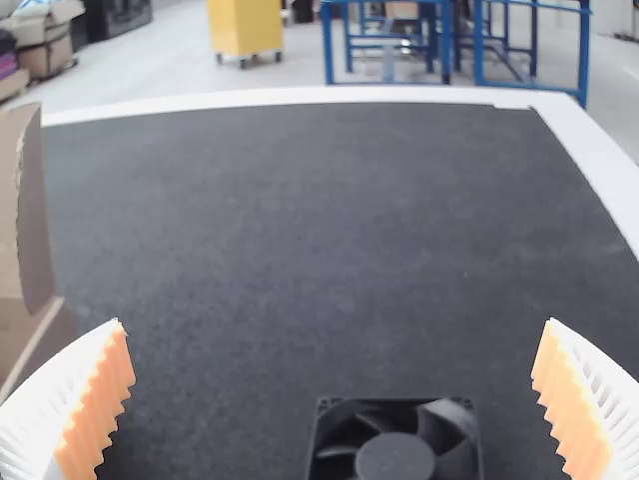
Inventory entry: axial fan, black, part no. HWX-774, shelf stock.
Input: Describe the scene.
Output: A black square fan lies on a dark, white-edged work surface between two white gripper fingers with orange ribbed pads. Part of a cardboard box is at the left edge. Behind the surface are a yellow wheeled unit and blue metal frames on a pale floor.
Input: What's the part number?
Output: HWX-774
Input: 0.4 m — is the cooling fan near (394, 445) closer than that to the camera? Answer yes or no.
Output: yes
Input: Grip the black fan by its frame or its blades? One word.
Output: Frame
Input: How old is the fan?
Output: Can't tell from the photo.
